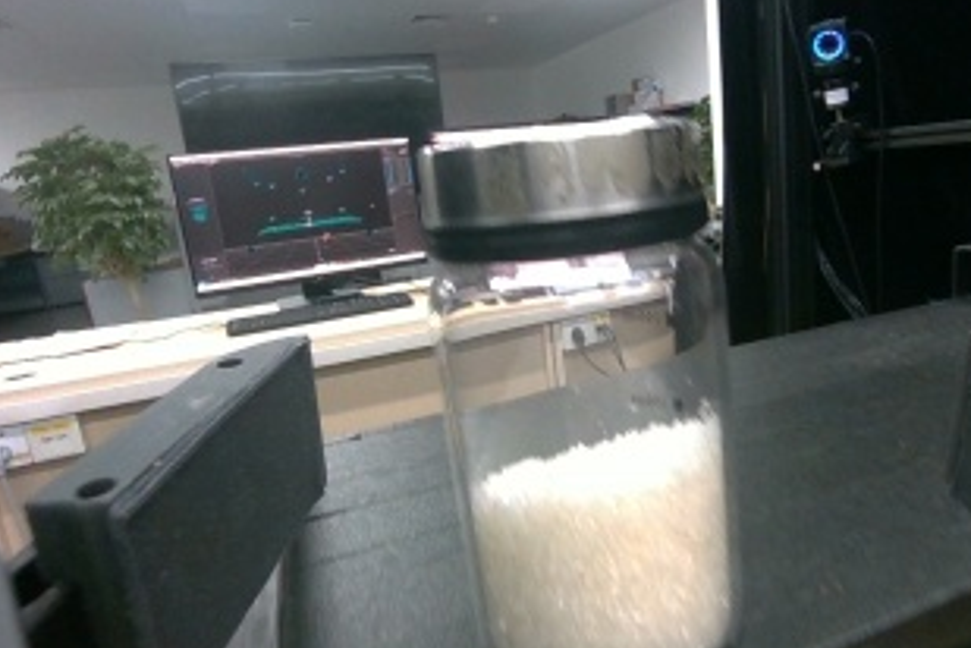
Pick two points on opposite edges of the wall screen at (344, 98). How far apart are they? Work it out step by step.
Actual size ≈ 166.1 cm
Edge pixels: (178, 109), (438, 92)
Size in pixels = sqrt((438 - 178)^2 + (109 - 92)^2) = 261 px
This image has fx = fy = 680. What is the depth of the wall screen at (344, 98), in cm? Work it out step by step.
Depth = focal length * actual size / size in pixels = 680 * 166.1 / 261 = 432.8 cm
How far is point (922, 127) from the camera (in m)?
1.11
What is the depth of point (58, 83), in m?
4.30
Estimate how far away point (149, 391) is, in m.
1.24
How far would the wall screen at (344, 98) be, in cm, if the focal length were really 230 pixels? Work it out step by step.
Depth = focal length * actual size / size in pixels = 230 * 166.1 / 261 = 146.4 cm
